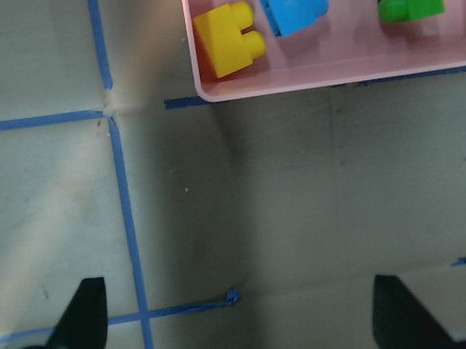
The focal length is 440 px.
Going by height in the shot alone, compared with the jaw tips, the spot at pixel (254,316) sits lower.
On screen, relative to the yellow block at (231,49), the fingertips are lower.
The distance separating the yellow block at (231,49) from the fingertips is 29.1 centimeters.
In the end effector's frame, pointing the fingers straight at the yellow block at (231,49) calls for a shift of 0.8 centimeters right and 9.9 centimeters up.
